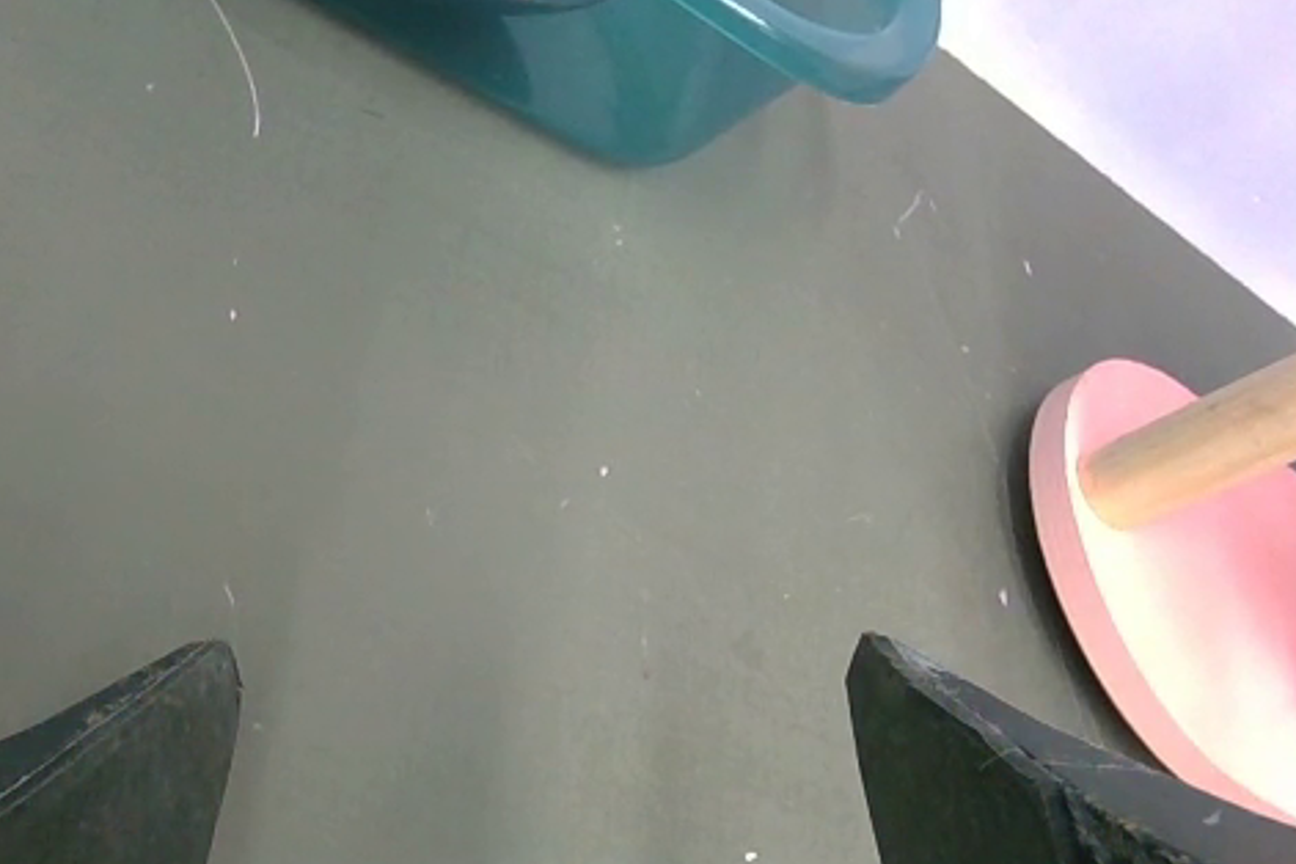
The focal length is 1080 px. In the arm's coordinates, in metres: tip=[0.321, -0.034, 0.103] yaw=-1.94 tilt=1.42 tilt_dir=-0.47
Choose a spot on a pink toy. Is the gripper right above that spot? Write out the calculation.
Pink toy: pixel (1223, 592)
Going straight down, the gripper lands at: (310, 805)
Gap right in the picture ≈ 0.334 m
Gap up in the picture ≈ 0.120 m
Picture right, in the arm's axes = (cos(yaw), sin(yaw)) = (cos(-1.94), sin(-1.94)) = (-0.361, -0.933)
Picture up, in the arm's axes = (-sin(yaw), cos(yaw)) = (0.933, -0.361)
Move = gap right * picture right + gap up * picture up = 0.334 * (-0.361, -0.933) + 0.120 * (0.933, -0.361) = (-0.009, -0.355) m
Goal = tip + move = (0.321, -0.034) + (-0.009, -0.355) = (0.312, -0.389) m
Length of the move = sqrt((-0.009)^2 + (-0.355)^2) = 0.355 m
Lined up (within 0.02 m)? 0.355 >= 0.02, so no
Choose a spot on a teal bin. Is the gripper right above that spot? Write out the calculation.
Teal bin: pixel (631, 9)
Going straight down, the gripper lands at: (310, 805)
Gap right in the picture ≈ 0.042 m
Gap up in the picture ≈ 0.204 m
Picture right, in the arm's axes = (cos(yaw), sin(yaw)) = (cos(-1.94), sin(-1.94)) = (-0.361, -0.933)
Picture up, in the arm's axes = (-sin(yaw), cos(yaw)) = (0.933, -0.361)
Move = gap right * picture right + gap up * picture up = 0.042 * (-0.361, -0.933) + 0.204 * (0.933, -0.361) = (0.175, -0.113) m
Goal = tip + move = (0.321, -0.034) + (0.175, -0.113) = (0.496, -0.147) m
Length of the move = sqrt(0.175^2 + (-0.113)^2) = 0.208 m
Lined up (within 0.02 m)? 0.208 >= 0.02, so no
